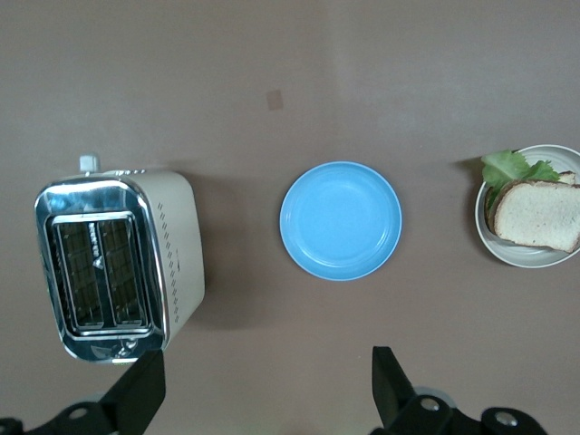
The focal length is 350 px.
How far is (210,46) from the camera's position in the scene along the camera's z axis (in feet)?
1.84

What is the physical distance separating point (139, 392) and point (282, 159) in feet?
1.61

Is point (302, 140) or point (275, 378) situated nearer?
point (302, 140)

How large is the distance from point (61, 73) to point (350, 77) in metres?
0.48

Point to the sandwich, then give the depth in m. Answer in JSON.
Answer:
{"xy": [541, 214], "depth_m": 0.529}

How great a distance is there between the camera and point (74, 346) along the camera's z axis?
1.522 feet

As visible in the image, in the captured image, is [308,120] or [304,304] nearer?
[308,120]

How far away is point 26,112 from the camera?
1.950 ft

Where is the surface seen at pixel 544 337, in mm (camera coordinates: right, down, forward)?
(446, 206, 618)

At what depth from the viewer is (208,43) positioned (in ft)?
1.84

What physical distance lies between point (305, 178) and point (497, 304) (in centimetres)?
40.4

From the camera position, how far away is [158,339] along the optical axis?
458 millimetres

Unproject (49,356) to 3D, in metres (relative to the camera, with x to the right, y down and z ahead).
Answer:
(-0.472, 0.262, 0.675)

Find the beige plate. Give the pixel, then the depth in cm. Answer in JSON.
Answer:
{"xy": [526, 257], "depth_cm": 58.2}

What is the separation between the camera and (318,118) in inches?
22.50

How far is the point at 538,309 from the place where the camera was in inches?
24.00

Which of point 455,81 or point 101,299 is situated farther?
point 455,81

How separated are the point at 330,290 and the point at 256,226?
0.17 metres

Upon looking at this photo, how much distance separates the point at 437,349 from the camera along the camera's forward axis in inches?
24.89
